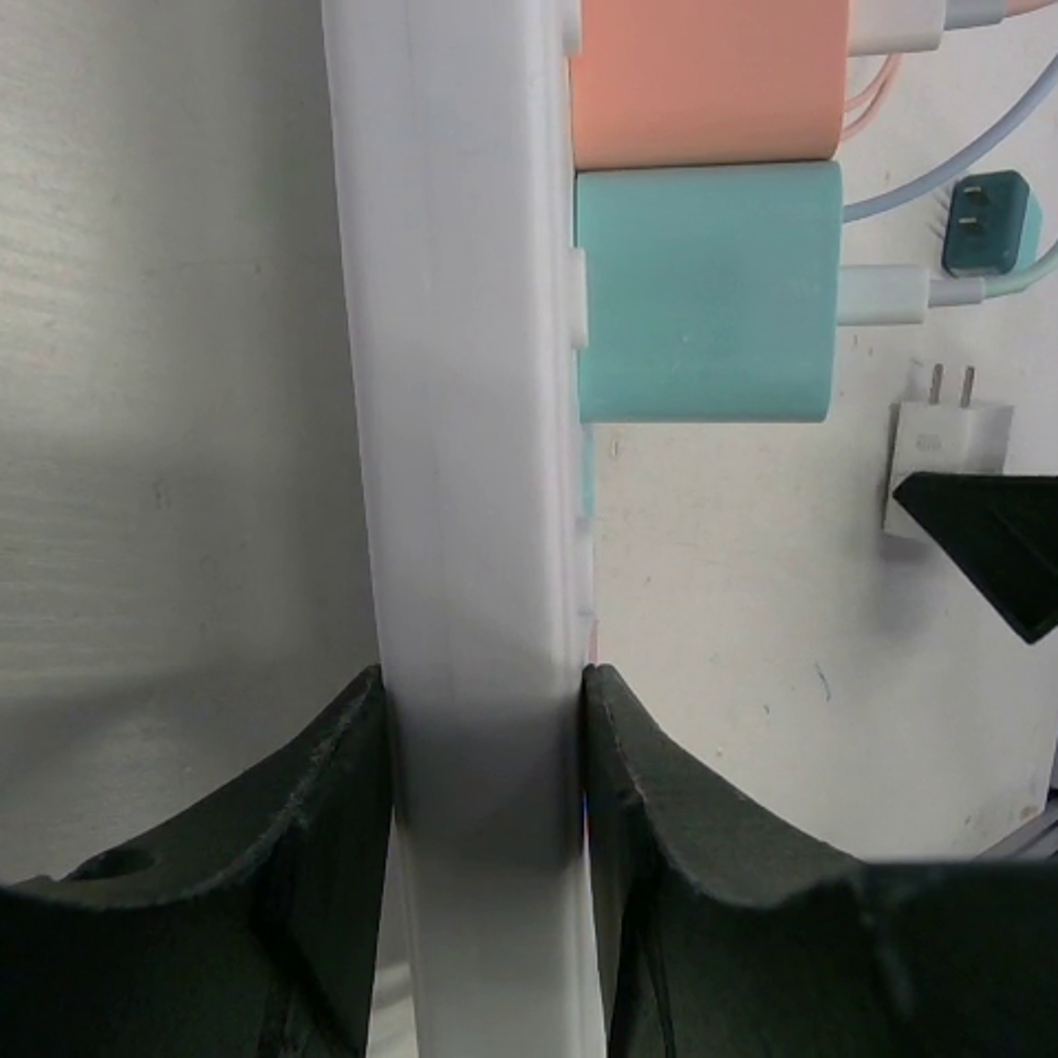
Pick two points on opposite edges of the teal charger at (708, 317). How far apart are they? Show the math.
Physical size ≈ 3.9 cm
Edge pixels: (708, 168), (708, 422)
Size in pixels = 422 − 168 = 254 px
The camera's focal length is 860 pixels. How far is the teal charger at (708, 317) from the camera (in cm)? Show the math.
Depth = focal length × physical size ÷ size in pixels = 860 × 3.9 ÷ 254 = 13.2 cm
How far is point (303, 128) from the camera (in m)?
0.156
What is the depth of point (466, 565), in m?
0.120
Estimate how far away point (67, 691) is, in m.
0.141
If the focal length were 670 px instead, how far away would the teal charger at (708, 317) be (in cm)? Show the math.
Depth = focal length × physical size ÷ size in pixels = 670 × 3.9 ÷ 254 = 10.3 cm
